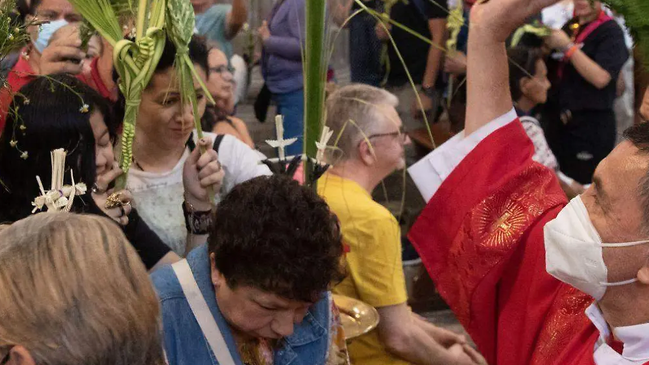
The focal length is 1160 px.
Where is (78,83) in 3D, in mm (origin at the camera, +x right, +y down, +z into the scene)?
(-629, -253, 2933)

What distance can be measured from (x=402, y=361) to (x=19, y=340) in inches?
74.6

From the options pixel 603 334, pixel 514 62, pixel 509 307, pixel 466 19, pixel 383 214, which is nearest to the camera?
pixel 603 334

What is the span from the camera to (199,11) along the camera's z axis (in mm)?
6555

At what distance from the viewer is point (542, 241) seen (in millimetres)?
2406

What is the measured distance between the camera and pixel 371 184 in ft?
11.3

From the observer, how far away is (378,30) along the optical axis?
5987 millimetres

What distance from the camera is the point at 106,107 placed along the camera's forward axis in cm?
306

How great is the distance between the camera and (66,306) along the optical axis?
1.56 m

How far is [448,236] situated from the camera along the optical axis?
2.59 m

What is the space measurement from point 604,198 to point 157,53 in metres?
1.07

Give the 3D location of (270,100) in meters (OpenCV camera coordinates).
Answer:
(-0.30, -0.46, 6.50)

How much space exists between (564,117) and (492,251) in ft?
12.8

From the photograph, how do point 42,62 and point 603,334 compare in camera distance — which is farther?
point 42,62

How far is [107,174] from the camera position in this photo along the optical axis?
2.88 meters

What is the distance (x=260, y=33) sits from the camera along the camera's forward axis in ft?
21.7

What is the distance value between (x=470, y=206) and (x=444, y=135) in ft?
11.7

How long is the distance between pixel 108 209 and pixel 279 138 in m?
0.43

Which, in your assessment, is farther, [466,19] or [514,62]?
[466,19]

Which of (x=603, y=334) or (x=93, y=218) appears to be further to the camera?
(x=603, y=334)

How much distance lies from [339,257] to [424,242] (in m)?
0.42

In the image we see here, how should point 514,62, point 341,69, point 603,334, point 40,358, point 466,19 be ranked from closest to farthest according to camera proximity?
point 40,358 → point 603,334 → point 514,62 → point 466,19 → point 341,69

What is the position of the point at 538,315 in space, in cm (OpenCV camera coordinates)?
(43, 27, 239)
